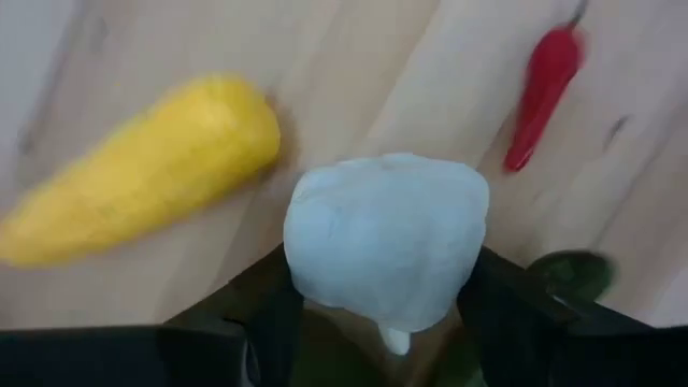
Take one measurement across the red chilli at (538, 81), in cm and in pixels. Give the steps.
Physical size ≈ 1.5 cm
Opposite edges: (525, 74), (562, 94)
Size in the image = √((562 - 525)² + (94 - 74)²) = 42 px
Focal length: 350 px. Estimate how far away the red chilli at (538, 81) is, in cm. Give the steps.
Depth = focal length · physical size / size in the image = 350 · 1.5 / 42 = 12.5 cm
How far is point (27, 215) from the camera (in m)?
0.122
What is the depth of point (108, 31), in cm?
14.2
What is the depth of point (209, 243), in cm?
14.6
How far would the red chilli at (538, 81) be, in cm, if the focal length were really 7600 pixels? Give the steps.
Depth = focal length · physical size / size in the image = 7600 · 1.5 / 42 = 271.4 cm
